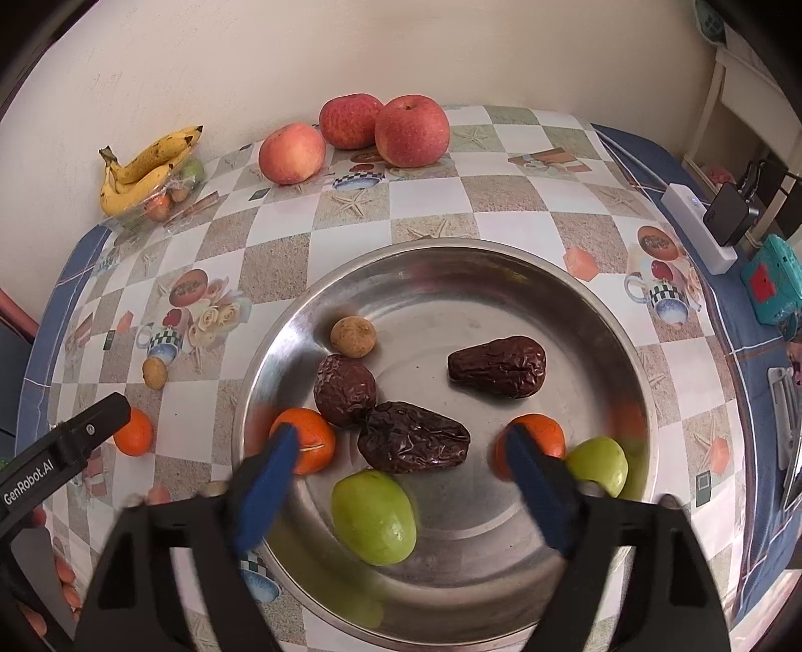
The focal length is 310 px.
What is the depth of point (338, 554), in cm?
14.0
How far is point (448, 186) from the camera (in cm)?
24.8
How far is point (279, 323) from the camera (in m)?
0.17
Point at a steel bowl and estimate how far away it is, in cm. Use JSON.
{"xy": [480, 576], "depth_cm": 13.0}
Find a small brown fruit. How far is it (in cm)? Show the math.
Location: (352, 333)
Endpoints: (334, 326), (373, 346)
Apparent span = √((373 − 334)² + (346 − 326)²) = 44 px
Actual span ≈ 2.6 cm
Depth = focal length × actual span ÷ apparent span = 310 × 2.6 ÷ 44 = 18.3 cm
